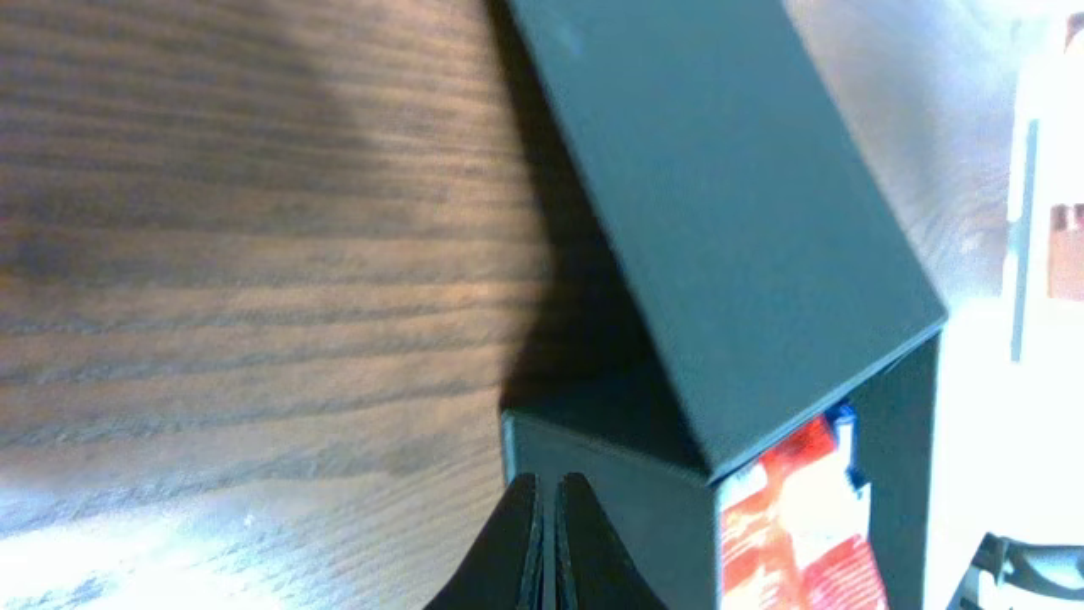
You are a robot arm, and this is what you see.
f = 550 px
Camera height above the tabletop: 0.144 meters.
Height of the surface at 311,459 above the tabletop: 0.000 meters.
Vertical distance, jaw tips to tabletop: 0.076 meters.
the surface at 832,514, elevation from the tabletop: 0.075 meters.
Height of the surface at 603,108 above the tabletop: 0.040 meters.
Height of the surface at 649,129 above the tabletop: 0.043 meters.
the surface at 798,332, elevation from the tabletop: 0.075 meters.
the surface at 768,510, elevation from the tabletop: 0.067 meters.
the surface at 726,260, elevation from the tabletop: 0.062 meters.
